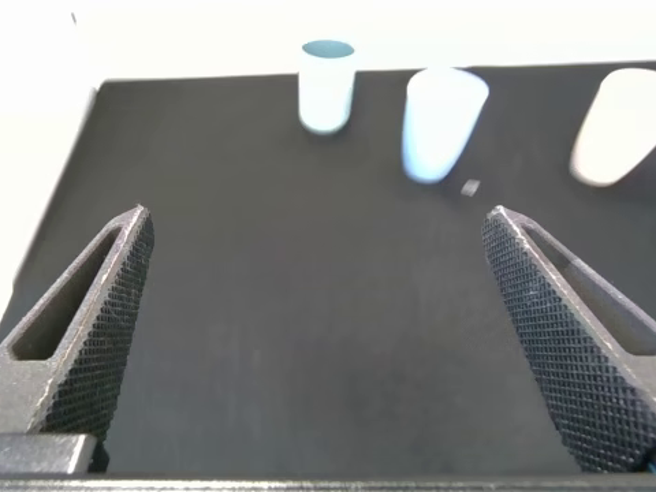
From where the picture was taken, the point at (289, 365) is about 0.36 meters away.
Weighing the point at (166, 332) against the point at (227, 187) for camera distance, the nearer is the point at (166, 332).
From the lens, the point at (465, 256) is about 0.46 meters away.
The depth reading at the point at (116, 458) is 0.30 meters.
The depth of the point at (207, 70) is 0.67 meters.
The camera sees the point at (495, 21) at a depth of 0.70 meters.
